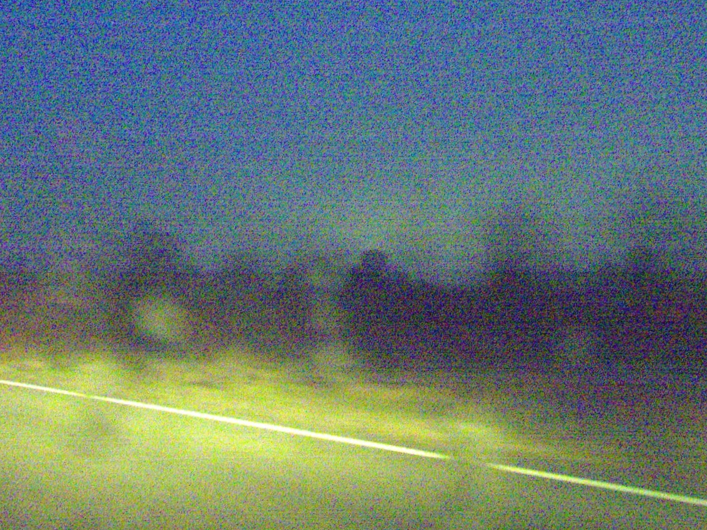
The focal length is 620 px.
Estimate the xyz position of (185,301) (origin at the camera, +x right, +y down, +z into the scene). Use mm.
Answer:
(-5450, 1155, 20285)

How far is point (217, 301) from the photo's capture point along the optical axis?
61.3ft

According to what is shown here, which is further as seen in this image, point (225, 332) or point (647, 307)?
point (225, 332)

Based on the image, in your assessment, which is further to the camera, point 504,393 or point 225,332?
point 225,332

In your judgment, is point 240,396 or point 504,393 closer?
point 504,393

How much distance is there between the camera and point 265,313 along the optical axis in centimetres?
1667

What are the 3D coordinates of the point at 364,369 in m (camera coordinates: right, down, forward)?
(0.23, 2.11, 12.76)

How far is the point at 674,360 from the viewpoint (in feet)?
31.8

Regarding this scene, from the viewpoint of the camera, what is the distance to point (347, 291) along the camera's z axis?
16500 mm

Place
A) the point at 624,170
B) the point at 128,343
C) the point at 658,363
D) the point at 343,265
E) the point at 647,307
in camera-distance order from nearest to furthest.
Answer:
the point at 658,363 < the point at 647,307 < the point at 624,170 < the point at 343,265 < the point at 128,343

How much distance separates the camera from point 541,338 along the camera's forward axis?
455 inches

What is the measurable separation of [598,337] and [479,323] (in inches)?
108

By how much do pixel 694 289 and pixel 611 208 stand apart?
118 inches

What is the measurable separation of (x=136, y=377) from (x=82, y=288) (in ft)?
30.9

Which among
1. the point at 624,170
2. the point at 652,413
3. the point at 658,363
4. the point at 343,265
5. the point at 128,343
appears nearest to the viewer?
the point at 652,413

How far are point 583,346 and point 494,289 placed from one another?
2.25 metres

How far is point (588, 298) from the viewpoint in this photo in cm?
1165

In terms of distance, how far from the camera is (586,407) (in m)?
9.01

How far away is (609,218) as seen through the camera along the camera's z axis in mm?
12589

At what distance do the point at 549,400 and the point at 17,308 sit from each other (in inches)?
914

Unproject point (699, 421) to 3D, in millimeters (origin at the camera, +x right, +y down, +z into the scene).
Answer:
(4200, 1849, 7389)

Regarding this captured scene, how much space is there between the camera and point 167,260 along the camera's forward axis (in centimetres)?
2070

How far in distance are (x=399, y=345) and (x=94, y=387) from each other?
6588 millimetres
